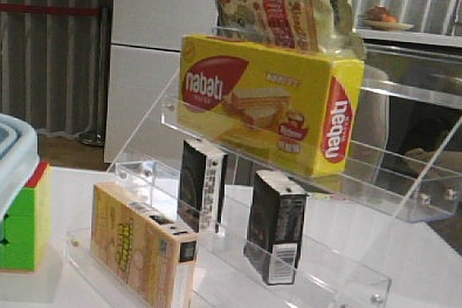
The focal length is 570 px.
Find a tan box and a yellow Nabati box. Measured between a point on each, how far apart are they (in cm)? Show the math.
Tan box: pixel (147, 248), depth: about 50.8 cm
Yellow Nabati box: pixel (275, 103), depth: about 48.0 cm
Offset across the image: about 16.1 cm
Depth offset = 50.8 - 48.0 = 2.8 cm
Distance = sqrt(offset across the image^2 + depth offset^2) = sqrt(16.1^2 + 2.8^2) = 16.3 cm
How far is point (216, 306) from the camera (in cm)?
55.3
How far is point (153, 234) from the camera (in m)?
0.497
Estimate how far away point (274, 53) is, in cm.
47.0
